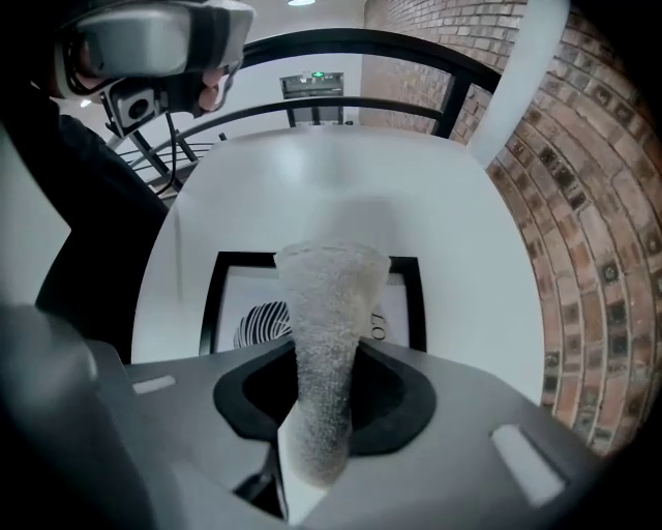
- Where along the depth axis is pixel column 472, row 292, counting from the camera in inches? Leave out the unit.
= 5.1
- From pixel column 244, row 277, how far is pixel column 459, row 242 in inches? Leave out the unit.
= 9.4
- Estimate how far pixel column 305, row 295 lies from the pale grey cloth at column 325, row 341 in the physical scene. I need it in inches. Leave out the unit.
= 1.1
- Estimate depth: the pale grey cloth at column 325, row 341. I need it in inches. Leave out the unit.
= 3.3
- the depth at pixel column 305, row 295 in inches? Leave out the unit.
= 3.6
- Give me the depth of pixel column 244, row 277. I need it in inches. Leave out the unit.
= 5.7
